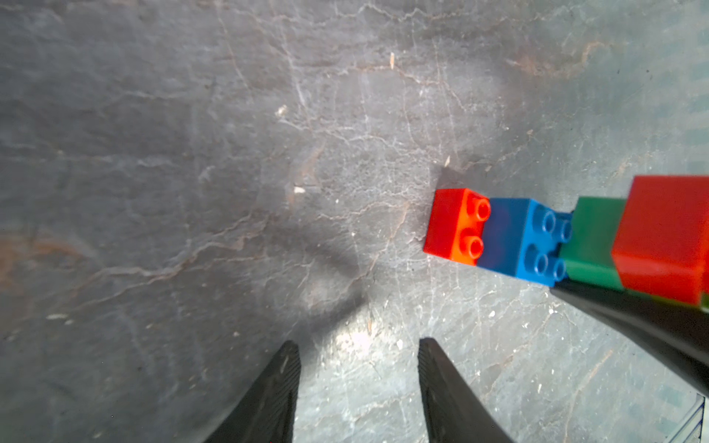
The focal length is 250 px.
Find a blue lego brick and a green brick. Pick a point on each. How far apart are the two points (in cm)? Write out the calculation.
Blue lego brick: at (525, 233), depth ~ 10.2 cm
Green brick: at (584, 254), depth ~ 10.4 cm
Difference across the image ~ 2.8 cm
Depth difference = 10.4 - 10.2 = 0.2 cm
Distance = sqrt(difference across the image**2 + depth difference**2) = sqrt(2.8**2 + 0.2**2) = 2.8 cm
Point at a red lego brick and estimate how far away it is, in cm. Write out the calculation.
Pixel: (461, 208)
Opposite edges: (451, 259), (466, 189)
Size in pixels = sqrt((466 - 451)**2 + (259 - 189)**2) = 72 px
Real size ~ 3.0 cm
Distance = focal length * real size / size in pixels = 250 * 3.0 / 72 = 10.4 cm
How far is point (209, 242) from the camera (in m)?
0.084
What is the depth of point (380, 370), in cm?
11.9
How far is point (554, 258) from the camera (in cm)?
10.9
